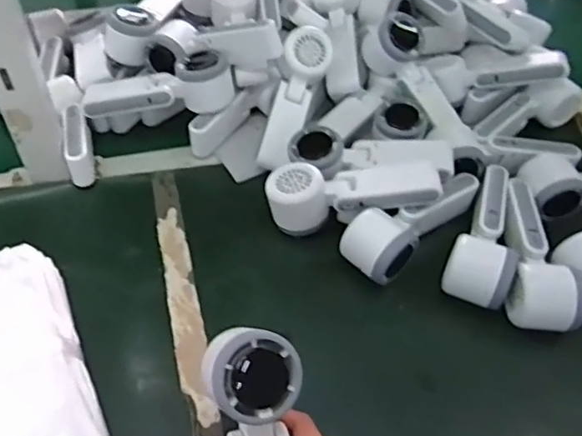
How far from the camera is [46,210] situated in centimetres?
59.4

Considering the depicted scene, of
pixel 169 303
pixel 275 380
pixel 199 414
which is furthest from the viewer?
pixel 169 303

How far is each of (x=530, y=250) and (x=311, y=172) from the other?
0.22 meters

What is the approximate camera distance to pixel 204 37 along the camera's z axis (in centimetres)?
64.5

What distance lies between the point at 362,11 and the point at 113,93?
326 mm

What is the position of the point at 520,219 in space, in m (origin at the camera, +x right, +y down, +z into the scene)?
(0.223, 0.001, 0.562)

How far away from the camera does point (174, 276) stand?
1.791 feet

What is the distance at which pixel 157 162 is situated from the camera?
0.65 m

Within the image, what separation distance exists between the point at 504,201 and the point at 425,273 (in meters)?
0.11

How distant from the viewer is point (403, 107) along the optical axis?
0.65 m

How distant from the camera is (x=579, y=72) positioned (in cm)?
107.0

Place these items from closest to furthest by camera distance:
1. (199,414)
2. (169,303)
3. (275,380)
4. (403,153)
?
(275,380)
(199,414)
(169,303)
(403,153)

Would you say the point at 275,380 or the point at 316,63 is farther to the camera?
the point at 316,63

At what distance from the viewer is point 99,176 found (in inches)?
24.49

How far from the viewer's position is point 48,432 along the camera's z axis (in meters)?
0.40

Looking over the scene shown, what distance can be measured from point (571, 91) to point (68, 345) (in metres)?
0.60

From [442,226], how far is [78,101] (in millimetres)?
420

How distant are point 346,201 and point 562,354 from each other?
0.747 ft

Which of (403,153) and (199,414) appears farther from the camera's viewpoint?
(403,153)

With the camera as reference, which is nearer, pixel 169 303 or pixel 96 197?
pixel 169 303

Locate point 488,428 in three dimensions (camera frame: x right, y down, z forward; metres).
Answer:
(0.161, 0.172, 0.473)

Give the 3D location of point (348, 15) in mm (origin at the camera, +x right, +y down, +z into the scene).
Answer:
(70, -247, 696)

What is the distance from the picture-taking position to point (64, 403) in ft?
1.39
